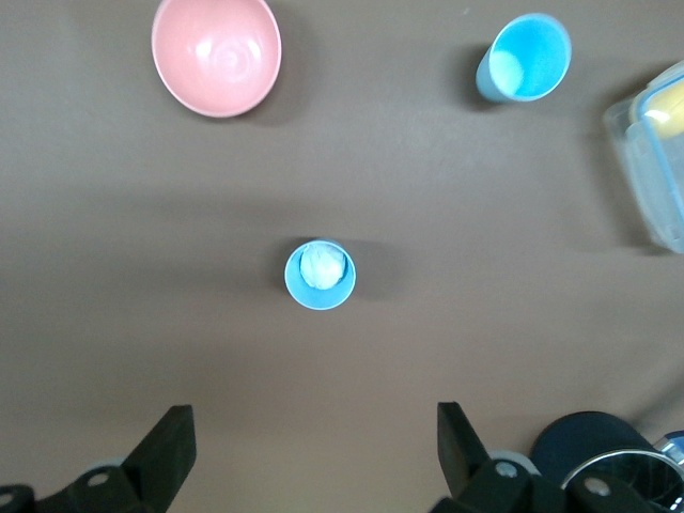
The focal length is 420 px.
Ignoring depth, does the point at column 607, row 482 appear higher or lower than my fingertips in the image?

lower

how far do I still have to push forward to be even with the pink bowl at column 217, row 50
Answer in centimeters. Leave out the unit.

32.8

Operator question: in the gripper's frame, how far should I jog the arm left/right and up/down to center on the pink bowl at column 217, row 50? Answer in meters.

left: 0.128, up: 0.255

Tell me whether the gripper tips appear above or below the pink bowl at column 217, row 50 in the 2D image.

below

